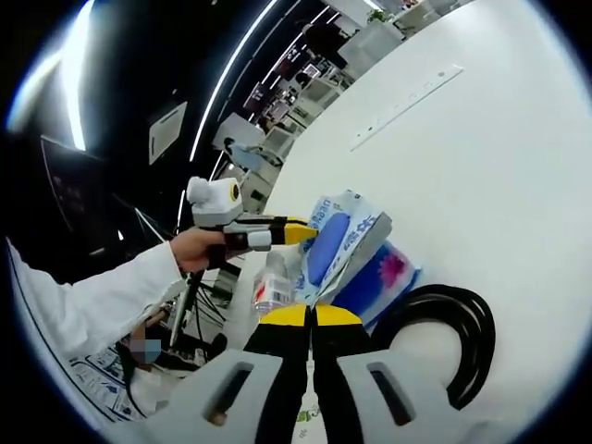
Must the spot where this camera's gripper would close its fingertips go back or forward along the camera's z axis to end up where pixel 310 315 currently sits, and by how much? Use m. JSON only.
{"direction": "back", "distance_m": 0.028}

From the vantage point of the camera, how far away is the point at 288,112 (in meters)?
3.161

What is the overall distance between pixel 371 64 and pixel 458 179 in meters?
1.413

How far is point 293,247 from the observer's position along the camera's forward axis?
372 mm

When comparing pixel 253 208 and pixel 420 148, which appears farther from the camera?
pixel 253 208

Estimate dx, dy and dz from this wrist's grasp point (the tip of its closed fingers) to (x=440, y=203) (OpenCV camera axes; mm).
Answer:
(116, -67, 26)

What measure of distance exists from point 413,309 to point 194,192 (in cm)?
27.1

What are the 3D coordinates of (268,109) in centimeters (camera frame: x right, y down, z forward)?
(-68.2, -193.1, 312.9)

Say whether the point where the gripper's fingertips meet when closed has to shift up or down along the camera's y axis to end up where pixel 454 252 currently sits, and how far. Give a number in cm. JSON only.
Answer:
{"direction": "up", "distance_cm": 2.6}

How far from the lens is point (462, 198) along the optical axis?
13.5 centimetres

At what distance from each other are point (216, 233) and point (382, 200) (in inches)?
8.85

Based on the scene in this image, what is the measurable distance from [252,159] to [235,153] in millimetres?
340

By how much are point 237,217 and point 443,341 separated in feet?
0.959

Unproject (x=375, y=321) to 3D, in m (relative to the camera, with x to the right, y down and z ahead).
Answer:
(0.062, 0.094, 0.150)

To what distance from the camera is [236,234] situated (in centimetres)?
24.8

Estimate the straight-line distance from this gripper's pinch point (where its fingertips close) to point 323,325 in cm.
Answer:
4.5

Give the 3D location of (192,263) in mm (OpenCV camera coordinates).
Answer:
(-170, 71, 252)

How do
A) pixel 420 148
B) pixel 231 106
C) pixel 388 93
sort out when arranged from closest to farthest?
1. pixel 420 148
2. pixel 388 93
3. pixel 231 106

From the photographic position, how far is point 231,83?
13.136 ft

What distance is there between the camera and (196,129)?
3864 mm

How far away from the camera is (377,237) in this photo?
0.107 meters

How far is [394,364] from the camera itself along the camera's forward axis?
47 mm

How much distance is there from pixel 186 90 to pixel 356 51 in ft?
9.600

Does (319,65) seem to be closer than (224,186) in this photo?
No

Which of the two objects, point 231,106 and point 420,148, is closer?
point 420,148

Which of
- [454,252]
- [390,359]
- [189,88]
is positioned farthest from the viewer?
[189,88]

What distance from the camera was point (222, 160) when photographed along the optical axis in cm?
511.5
